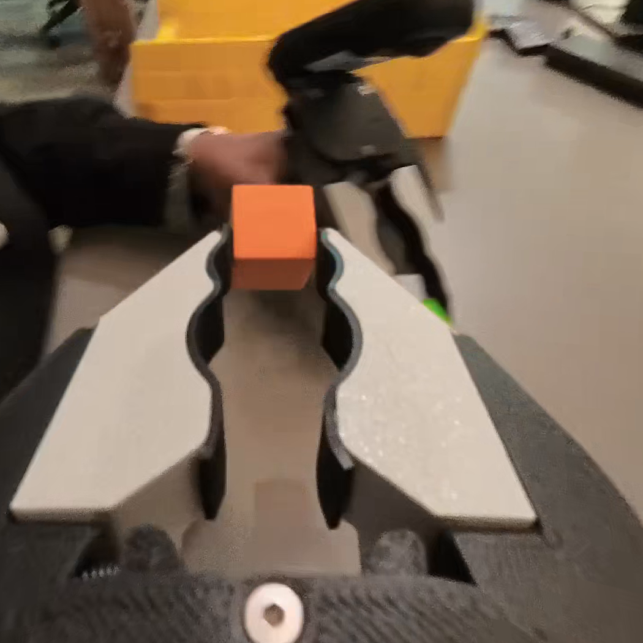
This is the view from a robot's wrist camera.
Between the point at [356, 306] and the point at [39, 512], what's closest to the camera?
point at [39, 512]

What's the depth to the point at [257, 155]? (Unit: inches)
11.7

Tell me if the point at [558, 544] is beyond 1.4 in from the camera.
yes

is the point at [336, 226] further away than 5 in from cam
yes

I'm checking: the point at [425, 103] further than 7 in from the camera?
yes

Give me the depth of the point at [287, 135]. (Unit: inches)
10.0

